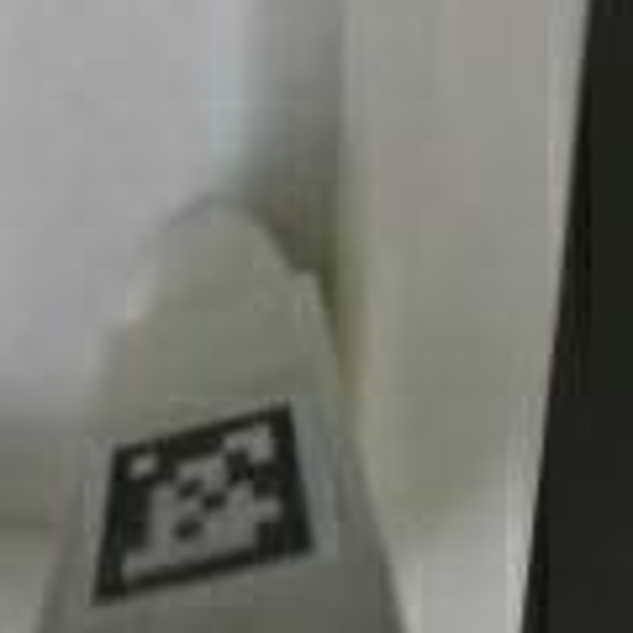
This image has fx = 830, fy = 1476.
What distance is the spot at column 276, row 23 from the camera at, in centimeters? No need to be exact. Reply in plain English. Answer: From where the picture was taken, the spot at column 276, row 23 is about 13 cm away.
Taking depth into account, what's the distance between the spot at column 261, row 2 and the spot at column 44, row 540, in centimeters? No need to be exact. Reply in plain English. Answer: A string stretched from the spot at column 261, row 2 to the spot at column 44, row 540 would measure 6 cm.
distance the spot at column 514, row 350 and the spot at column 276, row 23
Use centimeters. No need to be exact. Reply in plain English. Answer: The spot at column 514, row 350 and the spot at column 276, row 23 sit about 5 cm from each other.
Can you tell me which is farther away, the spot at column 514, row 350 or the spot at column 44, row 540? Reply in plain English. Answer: Looking at the spot at column 514, row 350 and the spot at column 44, row 540, the one further back is the spot at column 44, row 540.
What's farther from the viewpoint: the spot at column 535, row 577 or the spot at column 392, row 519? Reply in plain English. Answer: In terms of distance to the camera, between the spot at column 535, row 577 and the spot at column 392, row 519 the larger belongs to the spot at column 535, row 577.
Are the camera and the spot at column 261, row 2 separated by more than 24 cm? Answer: no
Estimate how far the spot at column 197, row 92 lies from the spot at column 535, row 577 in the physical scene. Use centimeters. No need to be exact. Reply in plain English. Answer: The spot at column 197, row 92 lies at a distance from the spot at column 535, row 577 of about 8 cm.
